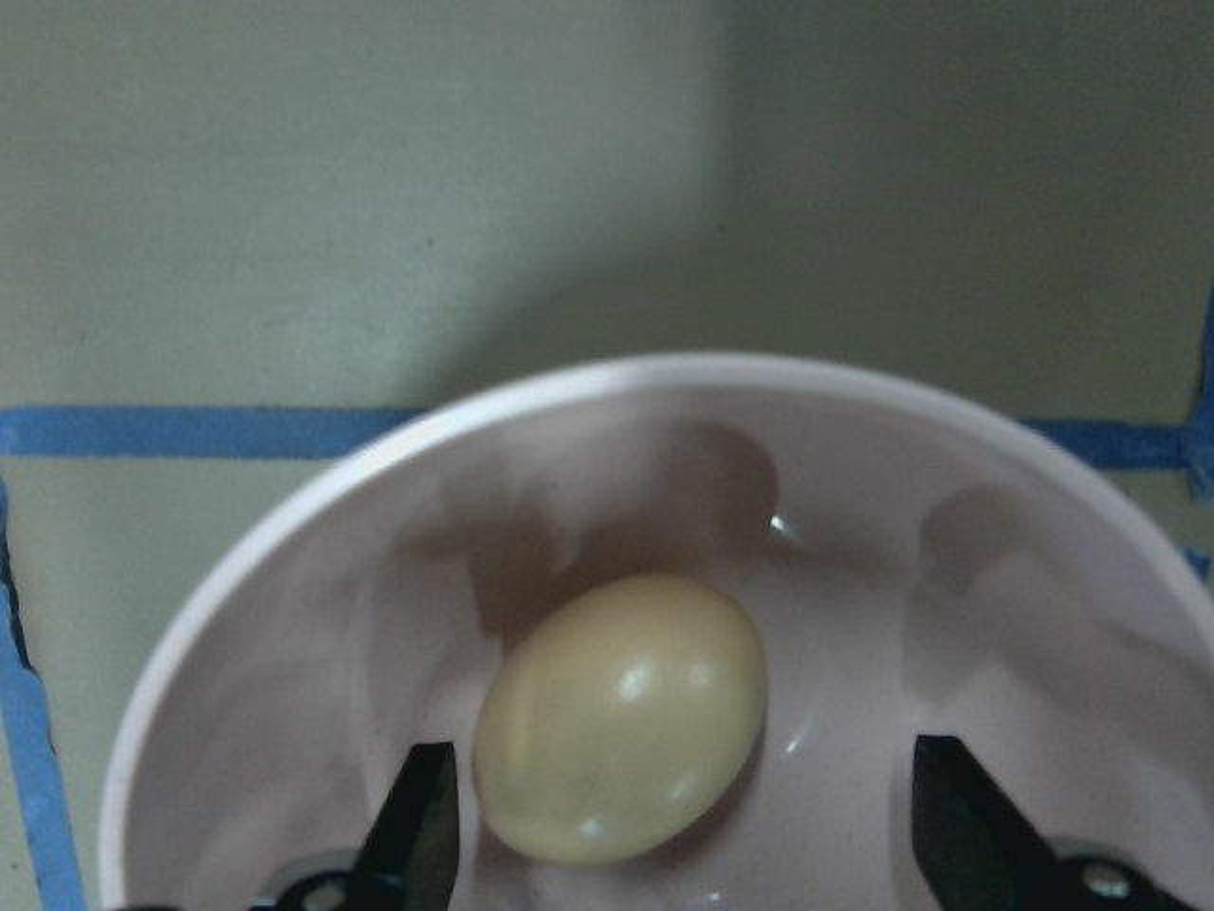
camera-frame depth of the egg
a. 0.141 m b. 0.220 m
a

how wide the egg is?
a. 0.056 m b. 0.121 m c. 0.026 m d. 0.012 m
a

